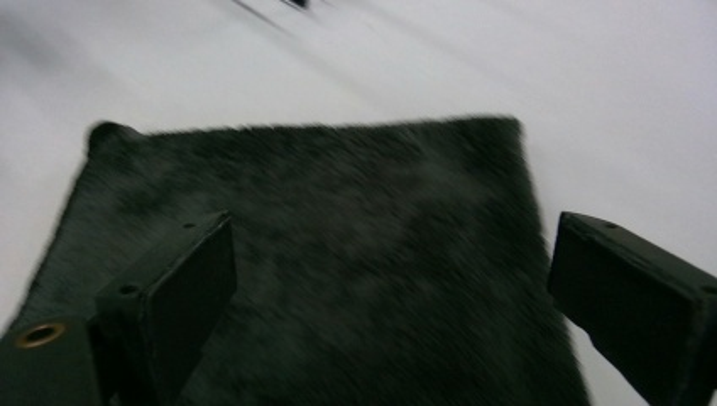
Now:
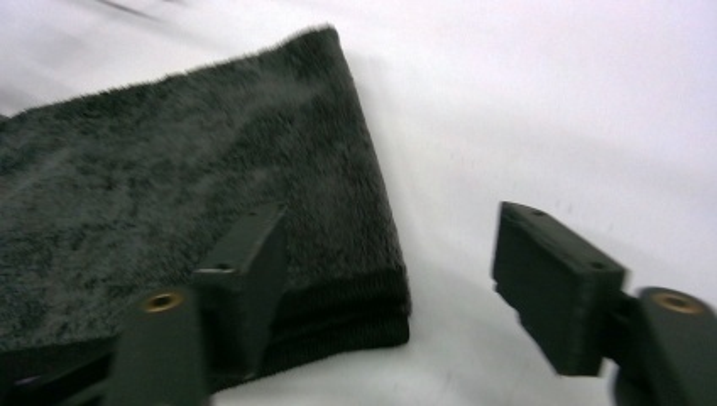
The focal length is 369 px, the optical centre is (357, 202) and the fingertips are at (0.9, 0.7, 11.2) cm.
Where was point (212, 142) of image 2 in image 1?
[373, 232]
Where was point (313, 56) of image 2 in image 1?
[492, 149]
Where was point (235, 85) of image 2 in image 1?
[398, 160]
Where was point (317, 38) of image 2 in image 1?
[497, 126]
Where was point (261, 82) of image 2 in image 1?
[426, 162]
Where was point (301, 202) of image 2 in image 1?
[479, 338]
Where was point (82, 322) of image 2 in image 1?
out of view
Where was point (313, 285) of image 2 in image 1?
out of view
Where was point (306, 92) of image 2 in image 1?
[479, 190]
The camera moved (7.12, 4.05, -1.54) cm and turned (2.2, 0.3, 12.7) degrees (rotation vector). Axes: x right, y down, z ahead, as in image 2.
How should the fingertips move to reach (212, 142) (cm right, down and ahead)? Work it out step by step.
In image 1: (373, 232)
Lens distortion: small
Corrected for the turn = (373, 232) rotated by (-2.2, -0.3, -12.7) degrees = (379, 242)
Disparity in x = 379 − 212 = 167 px
Pixels from centre = 379 − 357 = 22 px
Depth = (focal length × move right − pixels from centre × move ahead) ÷ disparity = (369 × 7.12 − 22 × (-1.54)) ÷ 167 = (2627.28 − (-33.88)) ÷ 167 = 2661.16 ÷ 167 = 15.9 cm
Right of the camera = (x − centre x) × depth ÷ focal length = (212 − 357) × 15.9 ÷ 369 = -6.2 cm
Down from the camera = (y − centre y) × depth ÷ focal length = (142 − 202) × 15.9 ÷ 369 = -2.6 cm
From the fingertips = (right, down, depth) − fingertips = (-6.2, -2.6, 15.9) − (0.9, 0.7, 11.2) = (-7.1, -3.3, 4.7) cm
If I closed now, would that point be between the fingertips? no
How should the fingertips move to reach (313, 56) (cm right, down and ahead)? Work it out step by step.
In image 1: (492, 149)
Lens distortion: small
Corrected for the turn = (492, 149) rotated by (-2.2, -0.3, -12.7) degrees = (476, 135)
Disparity in x = 476 − 313 = 163 px
Pixels from centre = 476 − 357 = 119 px
Depth = (focal length × move right − pixels from centre × move ahead) ÷ disparity = (369 × 7.12 − 119 × (-1.54)) ÷ 163 = (2627.28 − (-183.26)) ÷ 163 = 2810.54 ÷ 163 = 17.2 cm
Right of the camera = (x − centre x) × depth ÷ focal length = (313 − 357) × 17.2 ÷ 369 = -2.1 cm
Down from the camera = (y − centre y) × depth ÷ focal length = (56 − 202) × 17.2 ÷ 369 = -6.8 cm
From the fingertips = (right, down, depth) − fingertips = (-2.1, -6.8, 17.2) − (0.9, 0.7, 11.2) = (-3.0, -7.5, 6.0) cm
If I closed now, would that point be between the fingertips? no
